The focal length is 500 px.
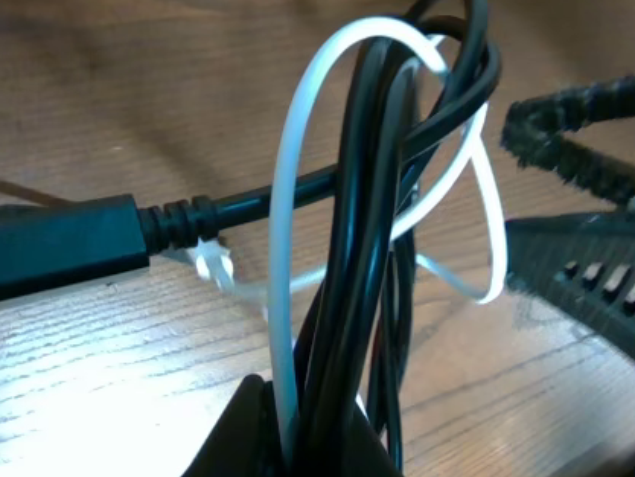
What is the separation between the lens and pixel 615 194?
165mm

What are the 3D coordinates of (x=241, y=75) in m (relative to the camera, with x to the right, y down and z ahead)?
(-0.037, -0.078, 0.234)

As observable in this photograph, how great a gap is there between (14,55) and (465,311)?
0.28 m

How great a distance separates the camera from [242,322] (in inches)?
9.81

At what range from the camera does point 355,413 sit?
79 millimetres

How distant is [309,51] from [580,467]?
376mm

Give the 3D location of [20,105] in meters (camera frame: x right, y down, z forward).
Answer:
(-0.120, -0.054, 0.193)

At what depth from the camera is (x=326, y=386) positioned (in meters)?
0.08

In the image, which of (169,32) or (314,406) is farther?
(169,32)

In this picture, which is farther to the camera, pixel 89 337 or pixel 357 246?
pixel 89 337

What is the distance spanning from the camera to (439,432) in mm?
322

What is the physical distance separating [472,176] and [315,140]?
0.371ft

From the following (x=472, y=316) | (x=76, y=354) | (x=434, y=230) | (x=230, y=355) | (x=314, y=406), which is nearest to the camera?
(x=314, y=406)

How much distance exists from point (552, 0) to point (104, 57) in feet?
0.93

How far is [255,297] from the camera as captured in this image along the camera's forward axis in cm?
24.3

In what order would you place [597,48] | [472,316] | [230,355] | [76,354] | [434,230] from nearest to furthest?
[76,354], [230,355], [434,230], [472,316], [597,48]

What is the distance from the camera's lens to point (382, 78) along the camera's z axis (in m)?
0.09

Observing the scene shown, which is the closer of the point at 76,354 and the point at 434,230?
the point at 76,354

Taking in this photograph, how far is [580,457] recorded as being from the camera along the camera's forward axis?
1.296 ft

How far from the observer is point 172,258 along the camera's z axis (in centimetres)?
22.8

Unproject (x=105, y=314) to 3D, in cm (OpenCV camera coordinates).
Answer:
(-9.5, 3.4, 21.8)

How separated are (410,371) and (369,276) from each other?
0.788 feet

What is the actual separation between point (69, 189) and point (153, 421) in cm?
11.5
